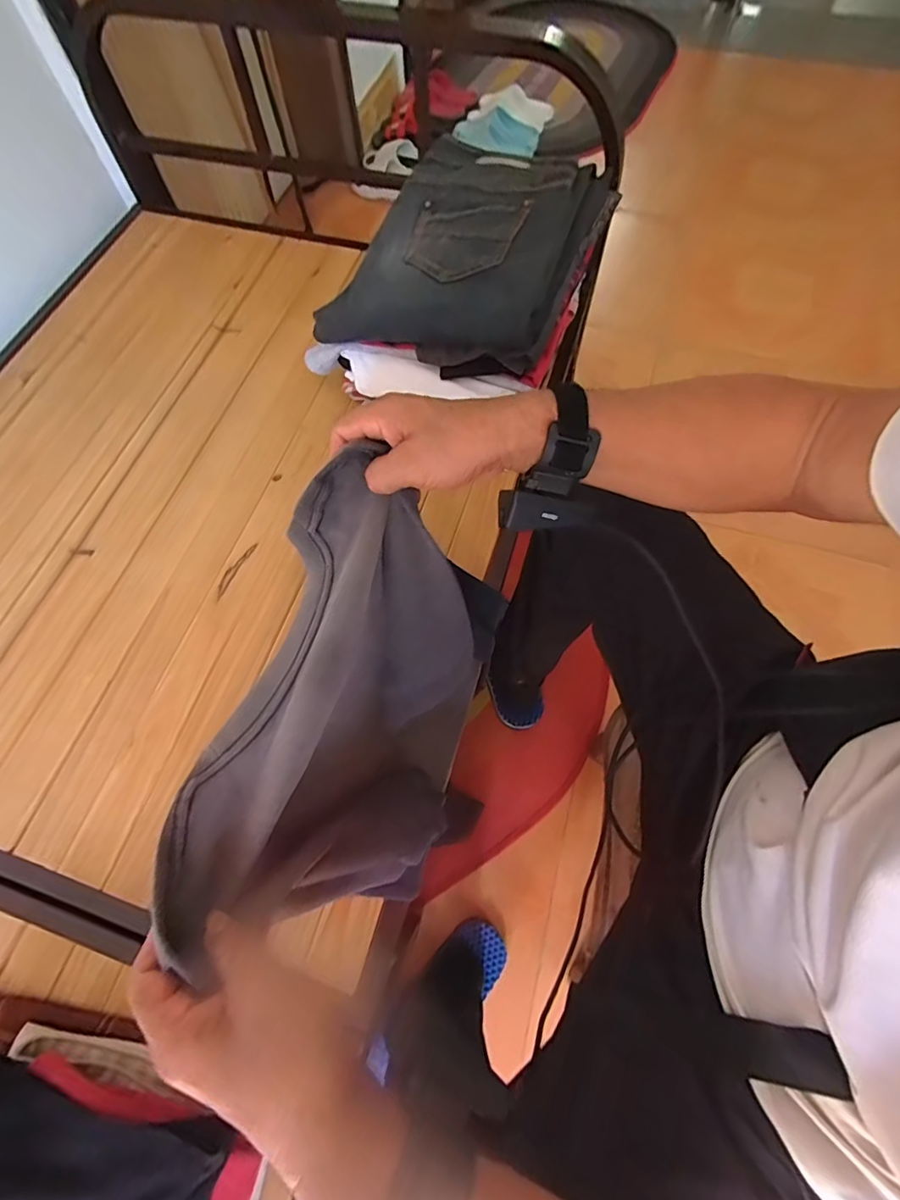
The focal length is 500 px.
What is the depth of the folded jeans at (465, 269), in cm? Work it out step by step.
Edges: (549, 158), (443, 373)
Physical size ≈ 27.7 cm
Size in the image = √((549 - 443)² + (373 - 158)²) = 240 px
Depth = focal length · physical size / size in the image = 500 · 27.7 / 240 = 57.7 cm
